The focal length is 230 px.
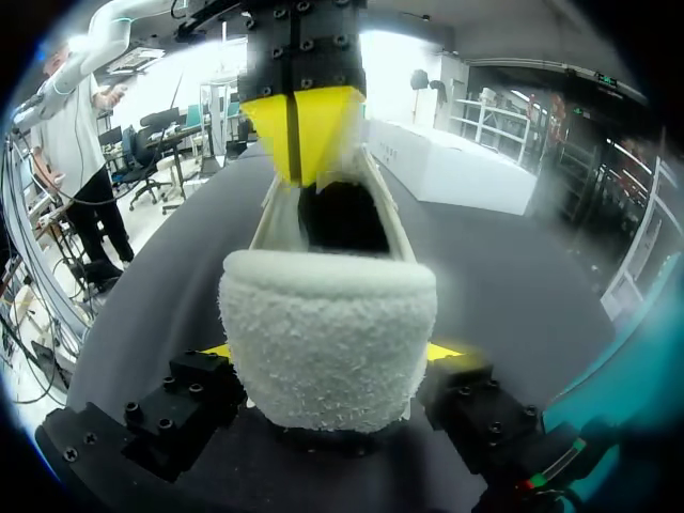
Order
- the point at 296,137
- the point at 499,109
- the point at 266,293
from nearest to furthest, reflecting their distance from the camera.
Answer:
the point at 266,293
the point at 296,137
the point at 499,109

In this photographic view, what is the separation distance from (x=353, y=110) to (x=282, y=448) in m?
0.160

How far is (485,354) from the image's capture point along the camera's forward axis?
13.7cm

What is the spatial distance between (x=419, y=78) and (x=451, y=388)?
505.8cm

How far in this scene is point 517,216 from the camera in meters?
0.361

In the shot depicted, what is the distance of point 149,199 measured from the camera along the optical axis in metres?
2.116

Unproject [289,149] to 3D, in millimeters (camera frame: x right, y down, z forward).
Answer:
(-17, -41, 76)

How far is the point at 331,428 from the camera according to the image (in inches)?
2.52

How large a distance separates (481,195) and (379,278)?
40.3cm

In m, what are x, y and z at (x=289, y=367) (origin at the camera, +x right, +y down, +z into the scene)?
(-0.012, 0.029, 0.055)

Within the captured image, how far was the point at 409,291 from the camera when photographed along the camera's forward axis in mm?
51

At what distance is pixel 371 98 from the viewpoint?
11.664 feet

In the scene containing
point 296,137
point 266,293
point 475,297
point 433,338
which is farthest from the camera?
point 475,297

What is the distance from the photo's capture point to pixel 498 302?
0.584 feet

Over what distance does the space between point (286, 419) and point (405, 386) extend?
0.141 ft

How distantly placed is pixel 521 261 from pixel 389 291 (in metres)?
0.308

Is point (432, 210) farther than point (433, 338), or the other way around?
point (432, 210)

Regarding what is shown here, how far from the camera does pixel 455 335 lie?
0.153 metres

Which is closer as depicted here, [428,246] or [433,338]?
[433,338]

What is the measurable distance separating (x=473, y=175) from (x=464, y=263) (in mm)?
193

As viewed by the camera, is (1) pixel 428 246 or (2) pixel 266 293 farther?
(1) pixel 428 246

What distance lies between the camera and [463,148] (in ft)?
1.010

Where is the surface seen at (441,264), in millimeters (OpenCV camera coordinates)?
(113, 5, 220)
